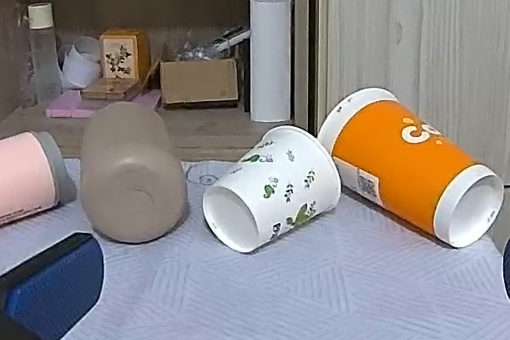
> If a vertical line is drawn on the image halfway between the orange cup at column 393, row 160 and the taupe cup at column 133, row 187, is the orange cup at column 393, row 160 to its left or right?
right
> Starting above the orange cup at column 393, row 160, does the gripper need to move left in the image to reach the taupe cup at column 133, row 187?
yes
